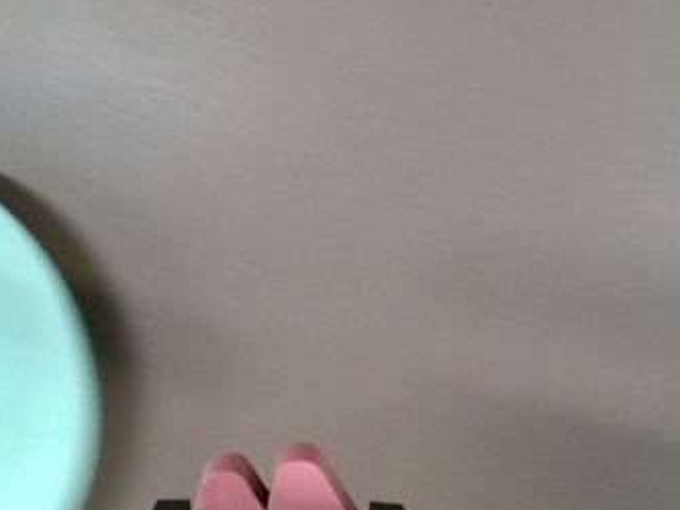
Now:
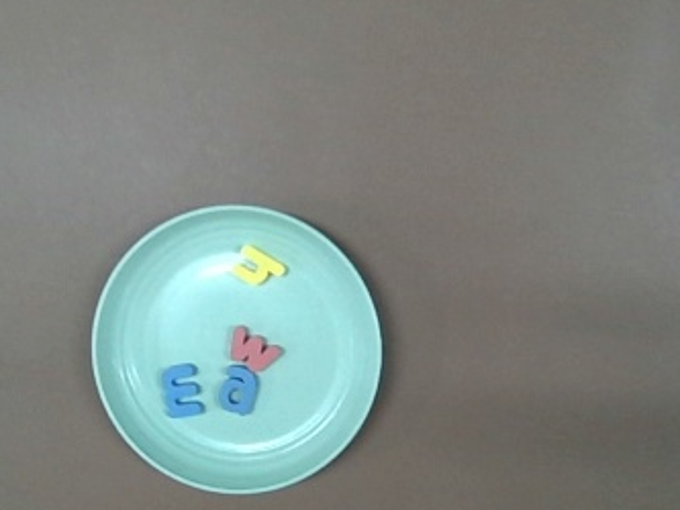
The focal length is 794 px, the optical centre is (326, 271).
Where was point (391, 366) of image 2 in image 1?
[132, 453]
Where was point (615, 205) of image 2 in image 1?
[565, 245]
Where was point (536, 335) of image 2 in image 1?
[384, 449]
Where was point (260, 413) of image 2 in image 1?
out of view
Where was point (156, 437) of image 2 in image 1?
out of view
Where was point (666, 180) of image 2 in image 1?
[668, 216]
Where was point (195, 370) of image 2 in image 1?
out of view
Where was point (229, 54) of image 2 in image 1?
out of view
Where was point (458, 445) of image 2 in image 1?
out of view
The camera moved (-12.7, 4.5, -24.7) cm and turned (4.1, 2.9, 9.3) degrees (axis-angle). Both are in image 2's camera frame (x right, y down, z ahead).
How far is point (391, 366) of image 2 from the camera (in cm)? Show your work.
Match in image 1: (132, 453)
Lens distortion: small
Without the rotation = (132, 453) rotated by (-4.1, -2.9, -9.3) degrees = (122, 550)
Parallax in x = 122 - 391 = -269 px
Pixels from centre = 122 - 326 = -204 px
Depth = (focal length * move right - pixels from centre * move ahead) / parallax = (794 * (-12.7) - (-204) * (-24.7)) / (-269) = (-10083.8 - 5038.8) / (-269) = -15122.6 / (-269) = 56.2 cm
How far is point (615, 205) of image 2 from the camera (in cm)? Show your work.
Match in image 1: (565, 245)
Lens distortion: small
Without the rotation = (565, 245) rotated by (-4.1, -2.9, -9.3) degrees = (519, 267)
Parallax in x = 519 - 615 = -96 px
Pixels from centre = 519 - 326 = 193 px
Depth = (focal length * move right - pixels from centre * move ahead) / parallax = (794 * (-12.7) - 193 * (-24.7)) / (-96) = (-10083.8 - (-4767.1)) / (-96) = -5316.7 / (-96) = 55.4 cm
